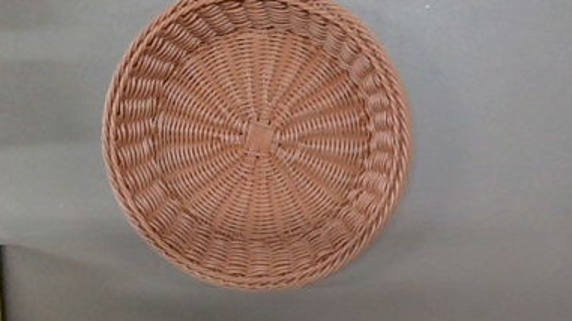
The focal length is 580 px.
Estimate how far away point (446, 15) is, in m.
0.588
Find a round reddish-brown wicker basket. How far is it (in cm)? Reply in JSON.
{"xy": [258, 129], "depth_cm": 59.3}
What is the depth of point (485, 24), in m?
0.590
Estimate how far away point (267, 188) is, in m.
0.603
